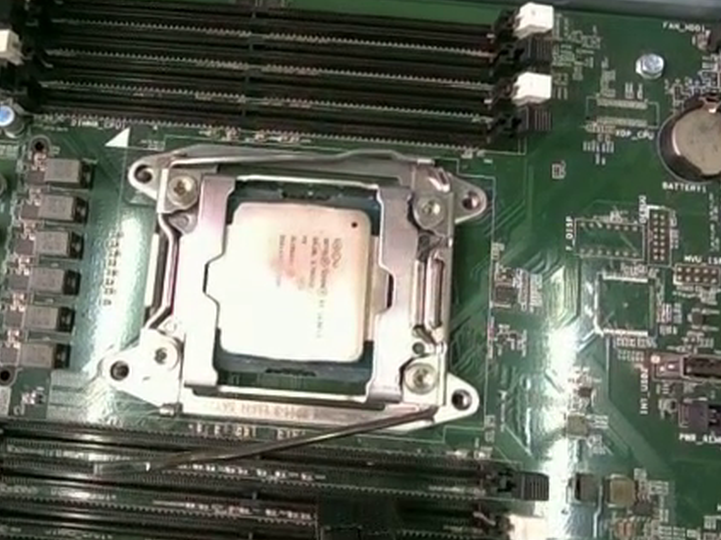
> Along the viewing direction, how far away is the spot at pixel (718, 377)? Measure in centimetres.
19.4 centimetres
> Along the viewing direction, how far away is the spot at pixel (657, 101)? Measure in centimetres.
20.6 centimetres
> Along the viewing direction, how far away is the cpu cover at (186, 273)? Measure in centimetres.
18.2 centimetres
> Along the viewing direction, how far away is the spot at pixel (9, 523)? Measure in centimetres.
17.1 centimetres
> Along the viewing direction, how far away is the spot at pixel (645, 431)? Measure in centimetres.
19.2 centimetres
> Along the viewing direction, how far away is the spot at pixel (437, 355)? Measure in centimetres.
18.5 centimetres
